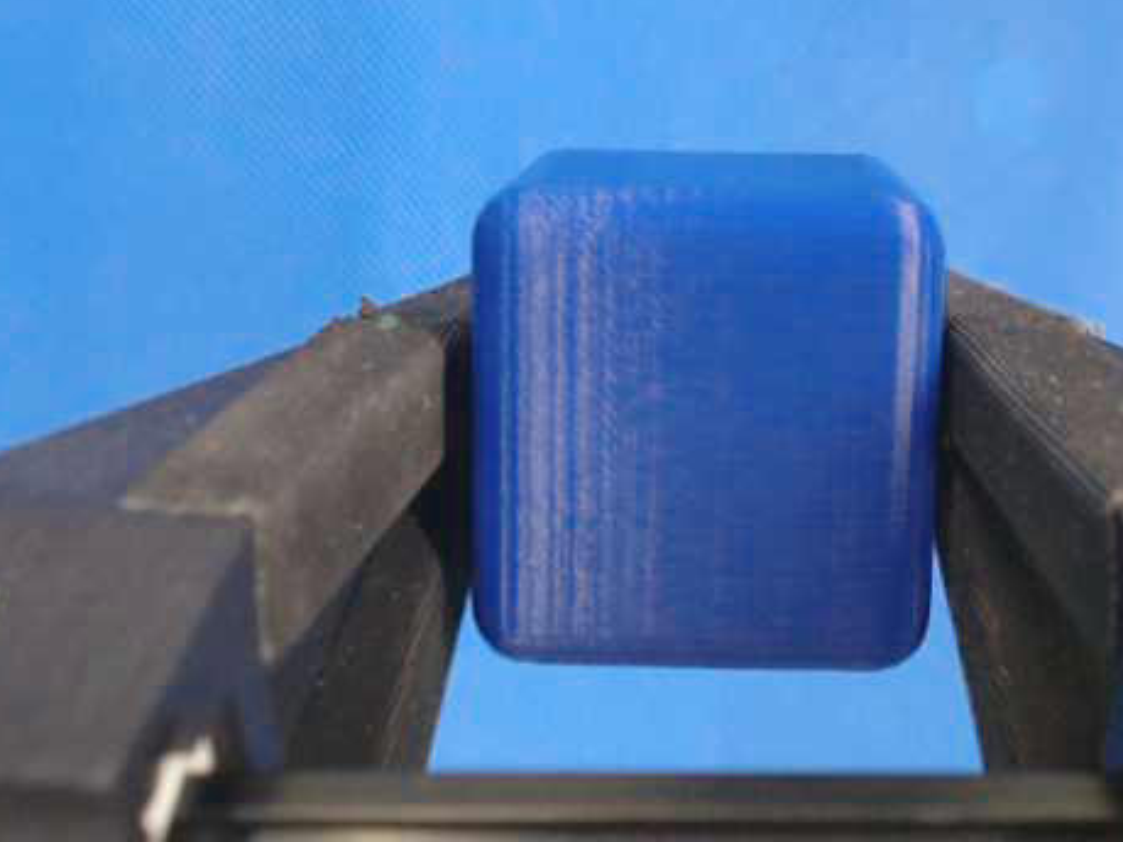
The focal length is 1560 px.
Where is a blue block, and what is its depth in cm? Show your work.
Position in the image: (710, 329)
Edge pixels: (476, 403), (936, 414)
Apparent size = sqrt((936 - 476)**2 + (414 - 403)**2) = 460 px
Actual size ~ 3.6 cm
Depth = focal length * actual size / apparent size = 1560 * 3.6 / 460 = 12.2 cm
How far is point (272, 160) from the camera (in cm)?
24.8
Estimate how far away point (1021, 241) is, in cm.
25.5
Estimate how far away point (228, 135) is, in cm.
24.7
